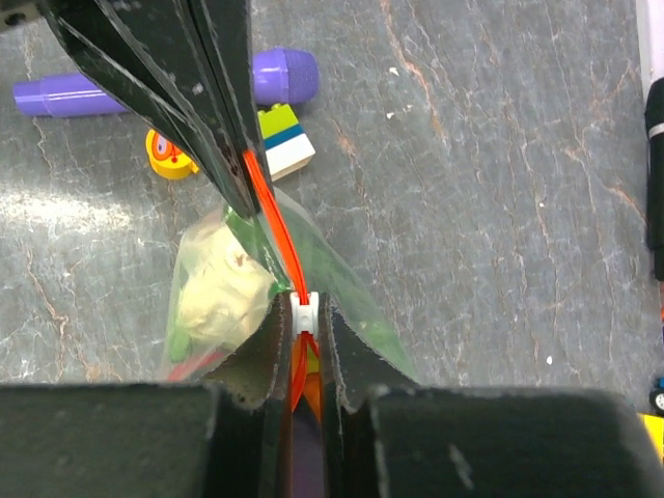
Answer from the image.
The depth of the spot at pixel (x=282, y=386) is 7.6 centimeters.
The depth of the spot at pixel (x=170, y=244) is 35.9 centimeters.
The depth of the spot at pixel (x=195, y=390) is 3.4 centimeters.
The depth of the spot at pixel (x=296, y=114) is 40.7 centimeters.
The depth of the spot at pixel (x=479, y=338) is 43.0 centimeters.
The depth of the spot at pixel (x=44, y=248) is 33.1 centimeters.
Measured in 3D, the distance from the spot at pixel (x=170, y=244) to the spot at pixel (x=479, y=338) is 29.4 centimeters.
The camera is separated from the spot at pixel (x=478, y=307) by 43.4 centimeters.
